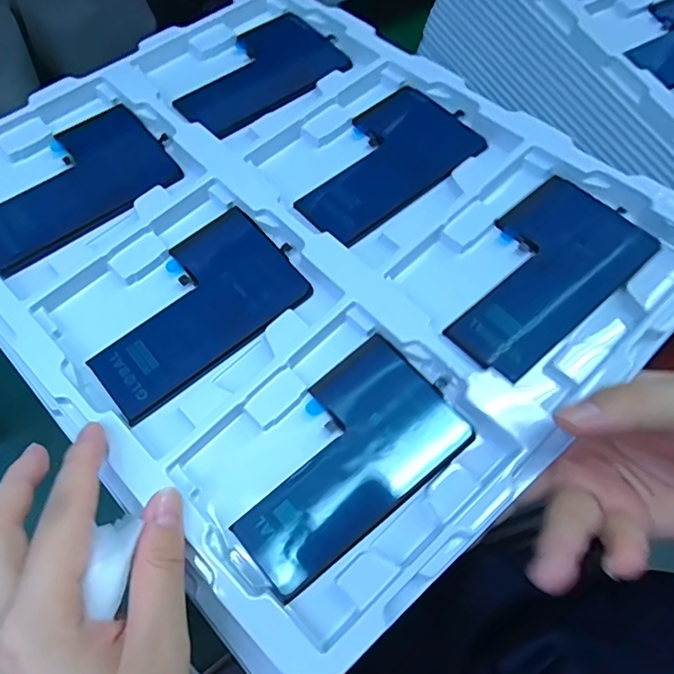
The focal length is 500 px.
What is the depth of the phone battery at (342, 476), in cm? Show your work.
Opposite edges: (243, 547), (426, 380)
Real size ≈ 11.0 cm
Size in pixels = √((426 - 243)² + (547 - 380)²) = 248 px
Depth = focal length × real size / size in pixels = 500 × 11.0 / 248 = 22.2 cm
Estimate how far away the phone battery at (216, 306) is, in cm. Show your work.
Opposite edges: (99, 382), (280, 248)
Real size ≈ 11.0 cm
Size in pixels = √((280 - 99)² + (382 - 248)²) = 225 px
Depth = focal length × real size / size in pixels = 500 × 11.0 / 225 = 24.4 cm
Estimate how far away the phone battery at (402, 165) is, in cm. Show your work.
Opposite edges: (308, 220), (451, 113)
Real size ≈ 9.9 cm
Size in pixels = √((451 - 308)² + (220 - 113)²) = 179 px
Depth = focal length × real size / size in pixels = 500 × 9.9 / 179 = 27.7 cm
